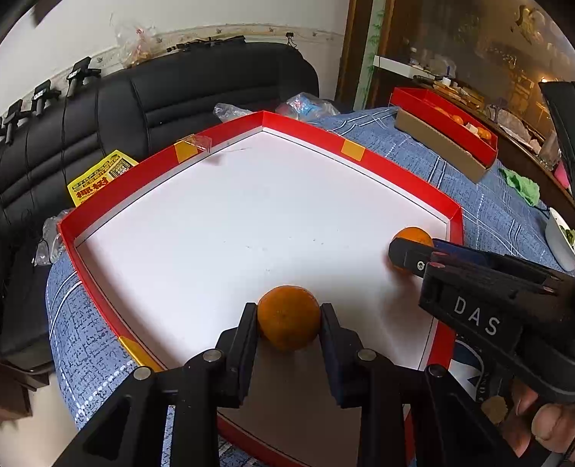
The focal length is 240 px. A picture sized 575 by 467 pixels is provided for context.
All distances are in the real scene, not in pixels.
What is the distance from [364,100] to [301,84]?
0.408 metres

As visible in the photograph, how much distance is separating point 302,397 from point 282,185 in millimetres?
167

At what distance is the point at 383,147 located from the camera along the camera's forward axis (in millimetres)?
306

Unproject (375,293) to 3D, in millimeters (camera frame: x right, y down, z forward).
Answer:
(58, 39, 145)

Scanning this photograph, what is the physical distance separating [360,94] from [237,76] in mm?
742

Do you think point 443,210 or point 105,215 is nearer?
point 105,215

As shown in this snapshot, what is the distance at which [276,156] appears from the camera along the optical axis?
0.786 ft

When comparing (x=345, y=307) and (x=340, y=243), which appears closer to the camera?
(x=345, y=307)

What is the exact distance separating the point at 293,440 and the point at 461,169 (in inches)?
17.25

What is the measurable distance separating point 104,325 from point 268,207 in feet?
0.481

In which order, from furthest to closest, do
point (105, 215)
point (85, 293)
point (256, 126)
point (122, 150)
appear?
point (122, 150) > point (256, 126) > point (105, 215) > point (85, 293)

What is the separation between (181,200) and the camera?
178 mm

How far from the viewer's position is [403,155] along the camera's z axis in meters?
0.301

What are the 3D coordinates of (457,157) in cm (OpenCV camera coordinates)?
(29.4, -13.9, 31.4)

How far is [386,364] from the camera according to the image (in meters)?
0.064

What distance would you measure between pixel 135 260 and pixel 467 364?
244 millimetres

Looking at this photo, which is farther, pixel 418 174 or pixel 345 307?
pixel 418 174

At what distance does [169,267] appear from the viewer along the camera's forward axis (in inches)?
5.37

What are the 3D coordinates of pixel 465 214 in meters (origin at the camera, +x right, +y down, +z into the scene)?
(0.226, -0.029, 0.236)

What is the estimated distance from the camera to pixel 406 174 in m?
0.219

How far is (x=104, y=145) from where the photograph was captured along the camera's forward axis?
0.650 m

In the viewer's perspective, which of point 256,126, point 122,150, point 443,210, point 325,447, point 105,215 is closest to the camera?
point 325,447

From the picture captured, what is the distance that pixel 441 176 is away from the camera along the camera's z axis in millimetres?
282
